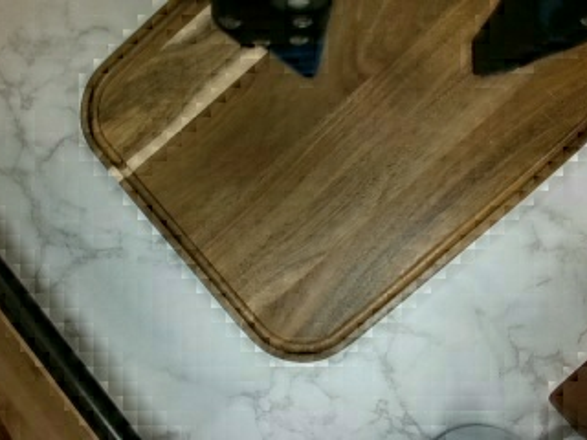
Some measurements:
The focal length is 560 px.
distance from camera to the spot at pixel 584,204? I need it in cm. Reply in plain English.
Measured from the camera, the spot at pixel 584,204 is 44.7 cm away.
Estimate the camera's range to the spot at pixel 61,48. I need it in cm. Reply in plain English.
Seen from the camera, the spot at pixel 61,48 lies at a depth of 49.6 cm.
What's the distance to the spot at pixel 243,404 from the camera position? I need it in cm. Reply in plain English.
The range from the camera to the spot at pixel 243,404 is 46.0 cm.
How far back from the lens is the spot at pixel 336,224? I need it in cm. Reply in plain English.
The estimated depth of the spot at pixel 336,224 from the camera is 44.8 cm.
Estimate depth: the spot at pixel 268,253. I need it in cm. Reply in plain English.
The photo places the spot at pixel 268,253 at a depth of 45.2 cm.
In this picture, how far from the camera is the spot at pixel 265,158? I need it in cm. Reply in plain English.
Judging by eye, the spot at pixel 265,158 is 45.7 cm from the camera.
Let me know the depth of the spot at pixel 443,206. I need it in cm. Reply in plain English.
From where the picture was taken, the spot at pixel 443,206 is about 44.3 cm away.
